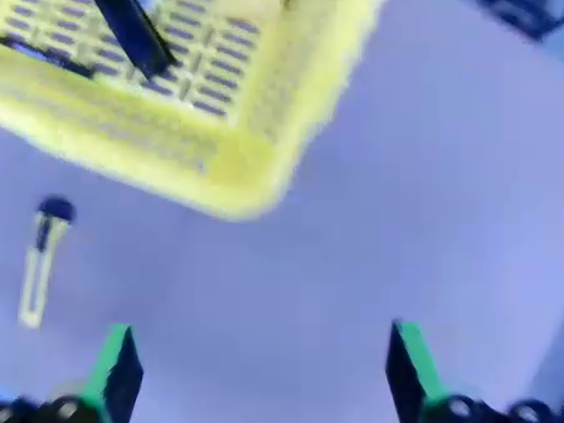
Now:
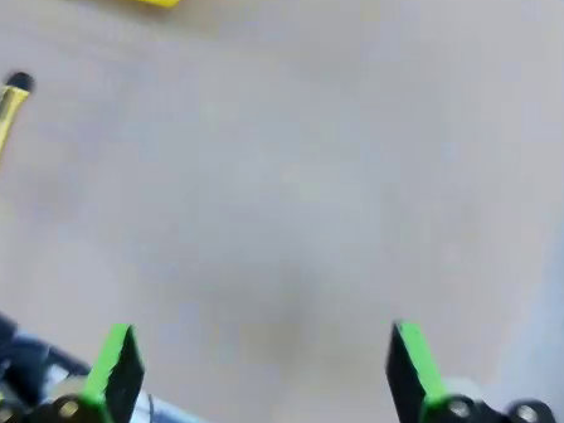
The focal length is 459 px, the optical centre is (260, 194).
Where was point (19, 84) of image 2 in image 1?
[58, 214]
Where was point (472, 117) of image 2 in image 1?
[514, 237]
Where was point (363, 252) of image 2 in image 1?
hidden
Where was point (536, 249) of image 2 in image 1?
[546, 338]
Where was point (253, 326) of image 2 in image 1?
[314, 419]
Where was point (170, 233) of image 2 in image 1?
[240, 356]
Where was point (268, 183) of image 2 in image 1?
[332, 311]
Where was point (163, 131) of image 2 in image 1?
[228, 267]
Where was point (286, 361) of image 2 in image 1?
out of view
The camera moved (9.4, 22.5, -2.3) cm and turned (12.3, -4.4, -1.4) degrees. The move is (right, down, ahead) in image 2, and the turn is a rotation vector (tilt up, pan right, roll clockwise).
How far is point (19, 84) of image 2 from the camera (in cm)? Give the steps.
Match in image 1: (58, 214)
Lens distortion: too large to triangulate
Depth ≈ 44.3 cm
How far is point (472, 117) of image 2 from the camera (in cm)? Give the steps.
Match in image 1: (514, 237)
Lens distortion: too large to triangulate
Depth ≈ 42.8 cm
